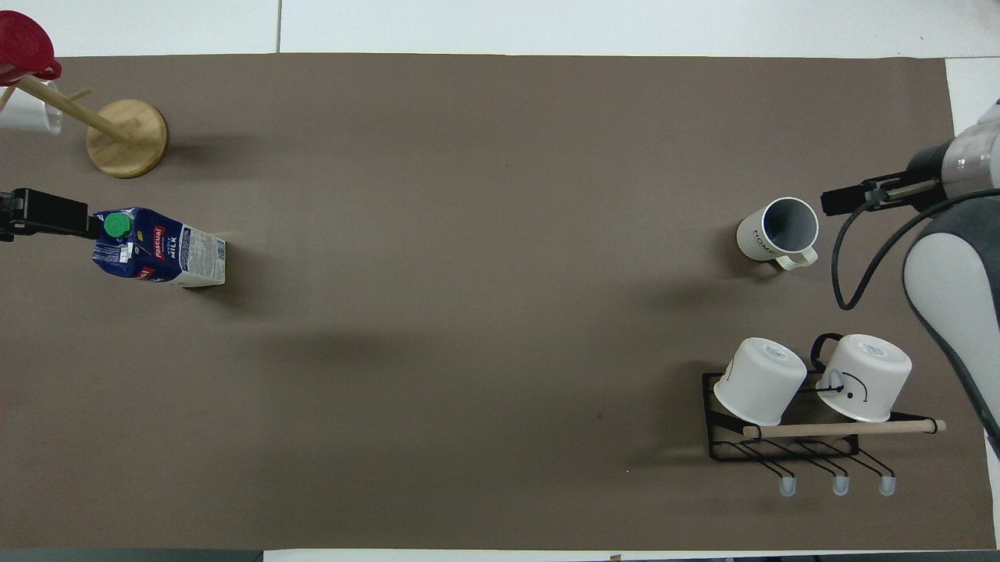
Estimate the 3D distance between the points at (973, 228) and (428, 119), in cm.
72.4
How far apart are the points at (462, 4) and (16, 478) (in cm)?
103.0
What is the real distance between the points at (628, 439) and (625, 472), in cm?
4.9
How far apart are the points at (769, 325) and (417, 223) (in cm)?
58.5
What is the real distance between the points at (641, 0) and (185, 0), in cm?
78.4
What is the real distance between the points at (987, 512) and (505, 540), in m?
0.73
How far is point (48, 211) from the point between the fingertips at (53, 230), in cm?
10.4
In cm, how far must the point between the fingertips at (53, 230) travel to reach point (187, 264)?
23.0
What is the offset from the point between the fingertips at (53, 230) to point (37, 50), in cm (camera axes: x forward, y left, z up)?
8.7, 9.1, 21.9
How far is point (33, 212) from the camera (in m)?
0.44
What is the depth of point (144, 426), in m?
0.83
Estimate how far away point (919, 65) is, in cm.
89.0
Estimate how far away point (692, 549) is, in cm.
81.4
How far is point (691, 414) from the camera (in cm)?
83.9
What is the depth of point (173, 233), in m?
0.74
